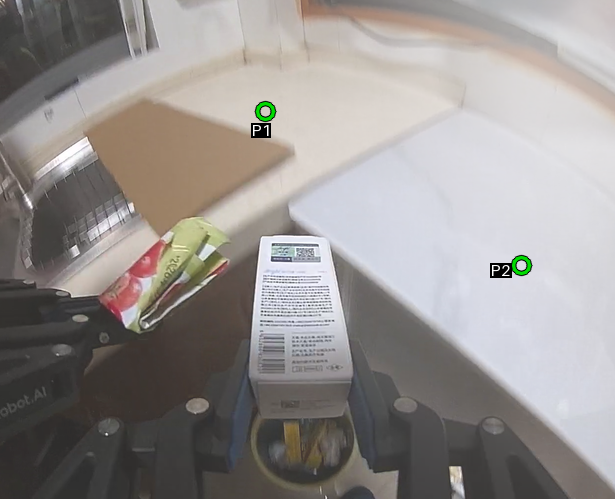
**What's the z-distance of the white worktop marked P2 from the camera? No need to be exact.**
0.21 m

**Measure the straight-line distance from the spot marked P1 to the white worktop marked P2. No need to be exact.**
0.39 m

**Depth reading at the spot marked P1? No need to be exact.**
0.42 m

